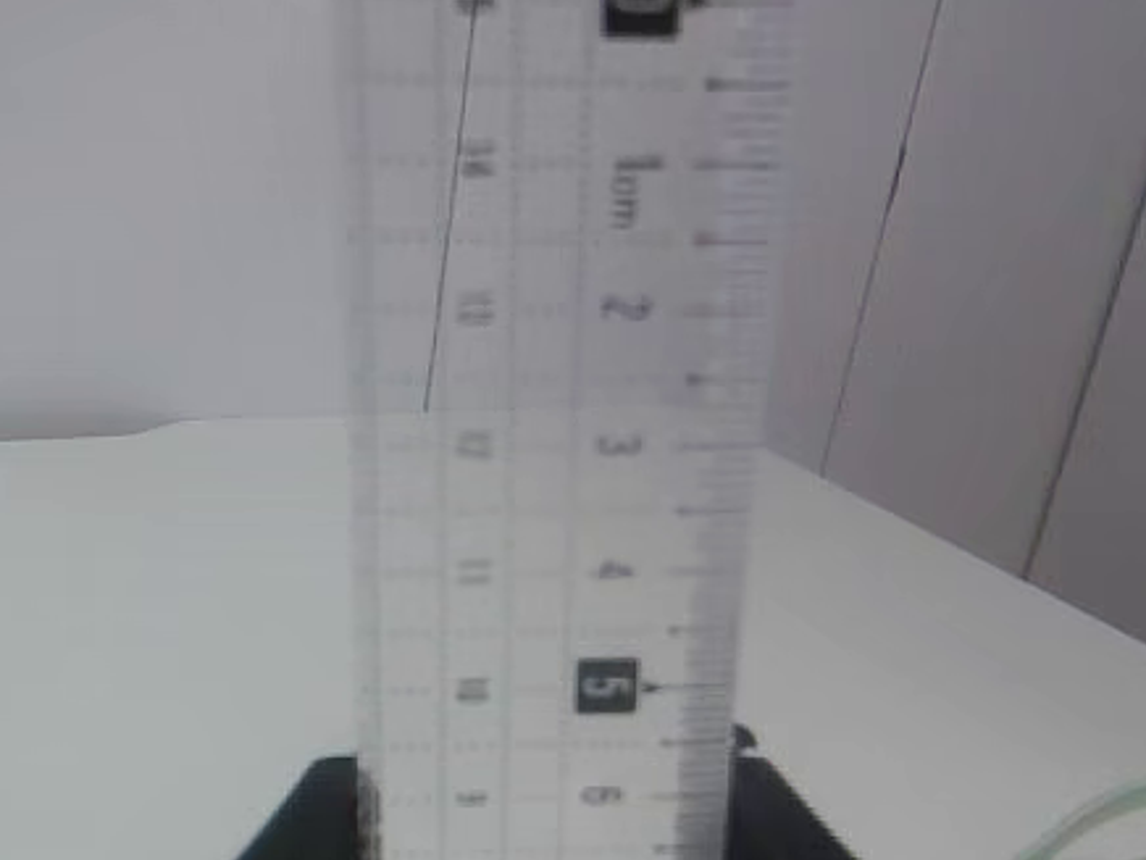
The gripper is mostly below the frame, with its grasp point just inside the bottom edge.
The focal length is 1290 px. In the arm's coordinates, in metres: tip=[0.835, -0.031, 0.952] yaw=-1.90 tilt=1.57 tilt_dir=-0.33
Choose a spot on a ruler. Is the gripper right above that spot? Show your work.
Ruler: at (555, 558)
Where the gripper would land: (541, 851)
Error right in the picture ≈ -0.005 m
Error up in the picture ≈ -0.007 m, ignoring height (the point only appears above the landing spot because of the viewpoint)
Picture right, in the arm's axes = (cos(yaw), sin(yaw)) = (cos(-1.90), sin(-1.90)) = (-0.323, -0.946)
Picture up, in the arm's axes = (-sin(yaw), cos(yaw)) = (0.946, -0.323)
Move = error right × picture right + error up × picture up = -0.005 × (-0.323, -0.946) + (-0.007) × (0.946, -0.323) = (-0.005, 0.007) m
New position = tip + move = (0.835, -0.031) + (-0.005, 0.007) = (0.830, -0.024) m
Distance to move = √((-0.005)² + 0.007²) = 0.009 m
Lined up (within 0.02 m)? 0.009 < 0.02, so yes
